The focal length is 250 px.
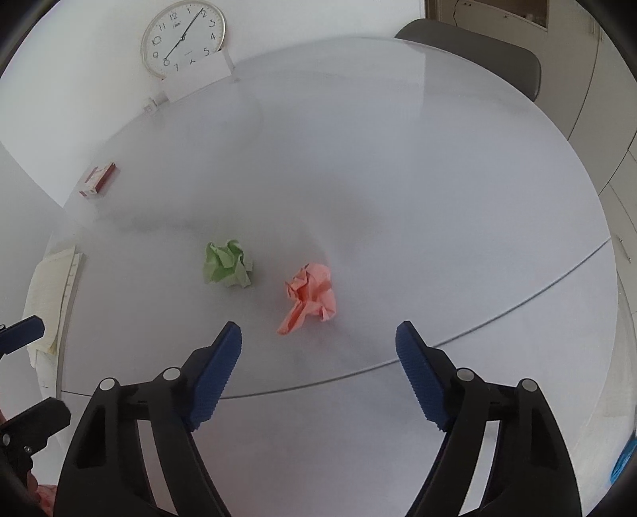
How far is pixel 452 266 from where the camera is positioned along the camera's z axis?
6.75 inches

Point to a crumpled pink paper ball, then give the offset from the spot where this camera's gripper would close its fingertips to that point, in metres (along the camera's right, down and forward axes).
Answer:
(312, 296), offset (-0.005, -0.013, 0.035)

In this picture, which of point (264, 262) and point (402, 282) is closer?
point (402, 282)

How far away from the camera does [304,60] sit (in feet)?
1.38

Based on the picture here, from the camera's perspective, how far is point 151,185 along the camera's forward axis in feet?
0.98

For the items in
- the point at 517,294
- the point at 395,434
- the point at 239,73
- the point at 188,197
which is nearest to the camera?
the point at 395,434

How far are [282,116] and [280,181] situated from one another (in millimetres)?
141

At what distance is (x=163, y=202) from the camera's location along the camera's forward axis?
10.62 inches

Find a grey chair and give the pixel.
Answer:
[477,51]

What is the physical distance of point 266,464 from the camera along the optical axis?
0.13m

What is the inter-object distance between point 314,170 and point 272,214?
0.213 feet

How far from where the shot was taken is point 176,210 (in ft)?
0.84

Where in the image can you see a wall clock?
(182, 38)

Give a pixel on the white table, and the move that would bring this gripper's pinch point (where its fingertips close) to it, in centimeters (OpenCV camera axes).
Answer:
(398,166), offset (8.0, -13.2, 9.4)

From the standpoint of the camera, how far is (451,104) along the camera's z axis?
26.7cm

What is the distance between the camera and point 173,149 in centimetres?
33.2

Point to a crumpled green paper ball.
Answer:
(227, 264)

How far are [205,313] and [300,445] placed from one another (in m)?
0.13

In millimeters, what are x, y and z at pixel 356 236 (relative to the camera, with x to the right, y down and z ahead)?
(31, -21, 198)

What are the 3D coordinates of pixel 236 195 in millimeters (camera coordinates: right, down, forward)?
(-87, -70, 243)

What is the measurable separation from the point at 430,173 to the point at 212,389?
246 millimetres

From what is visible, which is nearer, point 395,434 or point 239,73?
point 395,434
